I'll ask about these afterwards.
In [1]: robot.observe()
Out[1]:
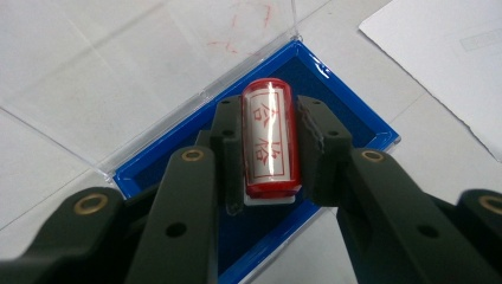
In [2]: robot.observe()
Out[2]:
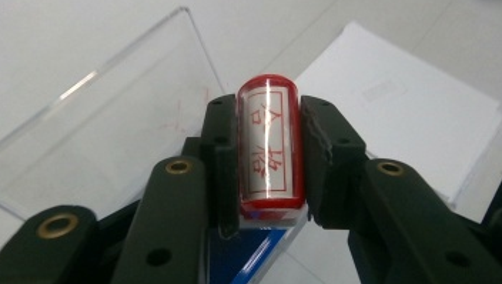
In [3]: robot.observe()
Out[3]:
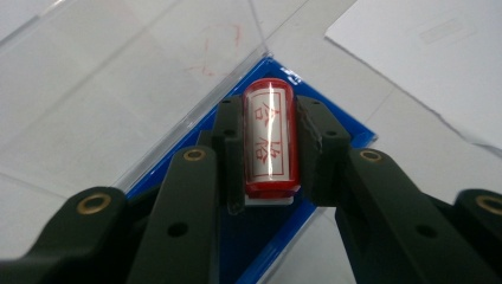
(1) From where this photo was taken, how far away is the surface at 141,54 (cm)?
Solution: 18.7
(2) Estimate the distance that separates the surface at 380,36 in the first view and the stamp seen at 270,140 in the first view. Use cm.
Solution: 13.1
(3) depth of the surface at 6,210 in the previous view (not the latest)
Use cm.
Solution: 14.3
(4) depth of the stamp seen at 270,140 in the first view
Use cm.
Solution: 10.2
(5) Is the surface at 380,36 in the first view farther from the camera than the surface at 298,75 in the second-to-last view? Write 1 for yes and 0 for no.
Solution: 0
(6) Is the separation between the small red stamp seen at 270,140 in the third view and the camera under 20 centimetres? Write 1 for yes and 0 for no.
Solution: 1
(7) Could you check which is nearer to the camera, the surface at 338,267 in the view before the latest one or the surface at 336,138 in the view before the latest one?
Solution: surface at 336,138 in the view before the latest one
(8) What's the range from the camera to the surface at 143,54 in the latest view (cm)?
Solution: 18.7
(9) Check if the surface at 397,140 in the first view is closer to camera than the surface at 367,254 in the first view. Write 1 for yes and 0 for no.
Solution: 0
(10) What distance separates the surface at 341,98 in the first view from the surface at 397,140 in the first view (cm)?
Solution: 3.7
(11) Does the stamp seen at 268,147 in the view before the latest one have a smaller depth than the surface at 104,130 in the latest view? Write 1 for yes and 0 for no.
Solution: 1
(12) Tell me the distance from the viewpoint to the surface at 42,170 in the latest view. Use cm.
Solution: 16.3
